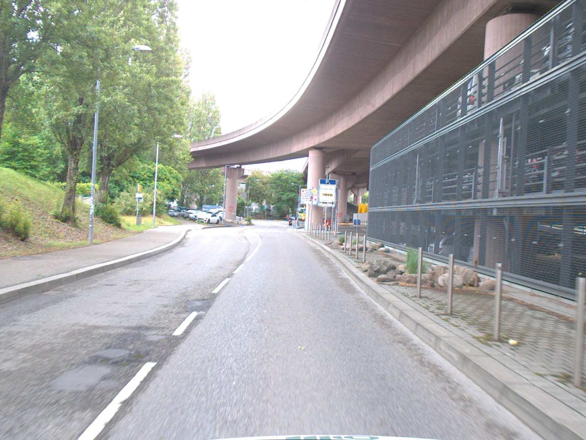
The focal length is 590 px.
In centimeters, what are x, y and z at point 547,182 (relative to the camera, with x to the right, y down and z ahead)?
(562, -79, 1296)

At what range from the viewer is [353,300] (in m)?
11.6

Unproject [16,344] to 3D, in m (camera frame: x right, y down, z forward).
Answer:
(-3.27, 1.40, 7.05)

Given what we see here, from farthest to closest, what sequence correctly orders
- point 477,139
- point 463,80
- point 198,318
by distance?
point 463,80 > point 477,139 > point 198,318

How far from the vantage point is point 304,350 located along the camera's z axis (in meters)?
7.01

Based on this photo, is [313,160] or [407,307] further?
[313,160]

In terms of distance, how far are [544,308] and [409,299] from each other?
7.77ft

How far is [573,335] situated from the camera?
7.77m

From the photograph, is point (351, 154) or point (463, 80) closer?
point (463, 80)

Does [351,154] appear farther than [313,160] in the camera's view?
Yes

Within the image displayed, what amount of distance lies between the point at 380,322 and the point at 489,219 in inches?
449

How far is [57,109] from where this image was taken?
28363mm

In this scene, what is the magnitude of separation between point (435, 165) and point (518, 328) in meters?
15.1

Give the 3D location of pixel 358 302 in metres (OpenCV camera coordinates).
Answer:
(1.26, 1.50, 11.31)

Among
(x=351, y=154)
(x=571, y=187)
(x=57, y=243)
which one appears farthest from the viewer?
(x=351, y=154)

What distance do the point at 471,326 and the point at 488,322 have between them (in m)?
0.61

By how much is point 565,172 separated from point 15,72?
17419 millimetres

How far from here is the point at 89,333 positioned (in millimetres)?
7788

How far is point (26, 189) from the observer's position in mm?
31993

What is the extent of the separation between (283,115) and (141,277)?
158 ft

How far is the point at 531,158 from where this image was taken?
1370 cm

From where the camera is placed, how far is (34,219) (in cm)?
2656

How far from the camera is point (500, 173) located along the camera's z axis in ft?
51.5
